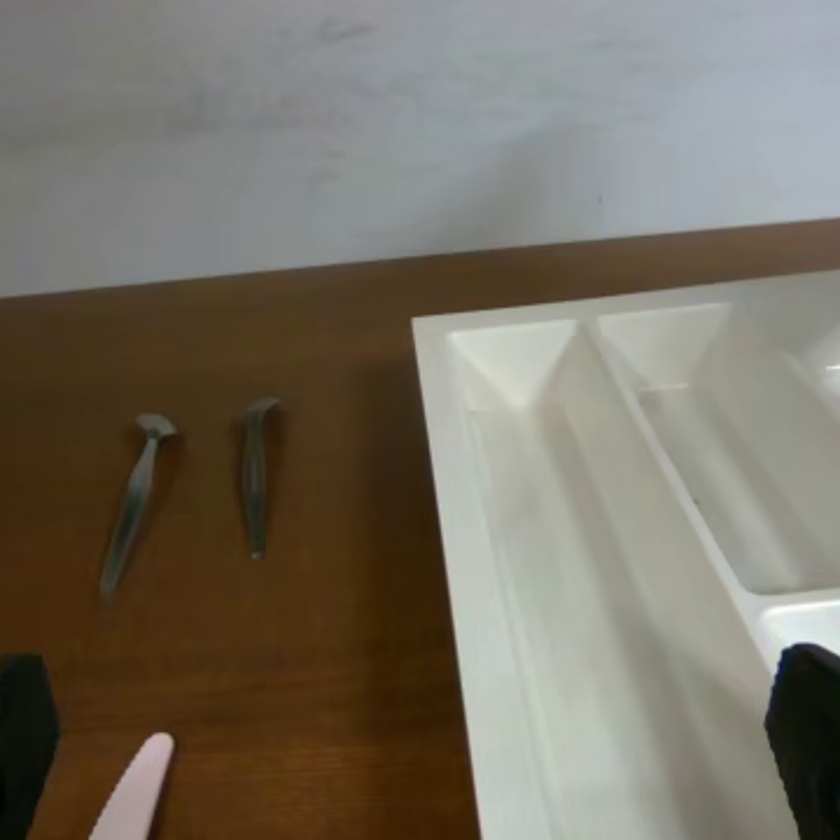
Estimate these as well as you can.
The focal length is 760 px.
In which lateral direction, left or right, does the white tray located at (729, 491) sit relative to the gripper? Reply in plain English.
From what I can see, right.
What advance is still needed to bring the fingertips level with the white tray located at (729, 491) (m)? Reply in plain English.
I'd say 0.24 m.
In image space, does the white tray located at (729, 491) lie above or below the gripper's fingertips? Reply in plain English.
The white tray located at (729, 491) appears above the gripper's fingertips in the photo.
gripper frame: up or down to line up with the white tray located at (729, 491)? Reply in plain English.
It's down in the gripper's frame.
